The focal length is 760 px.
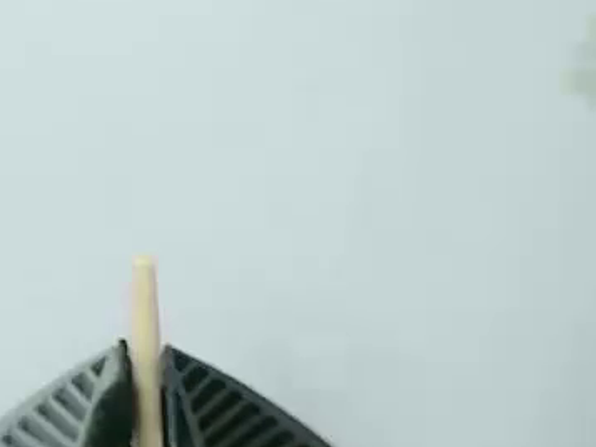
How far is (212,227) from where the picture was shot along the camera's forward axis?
421 mm

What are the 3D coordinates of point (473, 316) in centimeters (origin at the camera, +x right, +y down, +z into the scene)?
(9.9, 5.3, 45.1)

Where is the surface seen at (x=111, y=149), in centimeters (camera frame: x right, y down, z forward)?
(-10.1, -4.0, 40.0)

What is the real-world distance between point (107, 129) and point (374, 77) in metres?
0.141

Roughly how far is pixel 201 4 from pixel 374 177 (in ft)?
0.418

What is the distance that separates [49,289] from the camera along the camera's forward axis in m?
0.436

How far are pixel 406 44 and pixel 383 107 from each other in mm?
33

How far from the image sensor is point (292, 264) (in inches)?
17.03

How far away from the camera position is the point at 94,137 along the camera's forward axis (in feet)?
1.299

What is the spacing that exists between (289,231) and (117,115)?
0.113 meters

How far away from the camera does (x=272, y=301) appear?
17.43 inches

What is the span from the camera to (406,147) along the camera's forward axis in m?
0.401

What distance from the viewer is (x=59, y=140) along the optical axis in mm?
396

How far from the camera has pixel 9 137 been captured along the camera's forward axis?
0.393 m
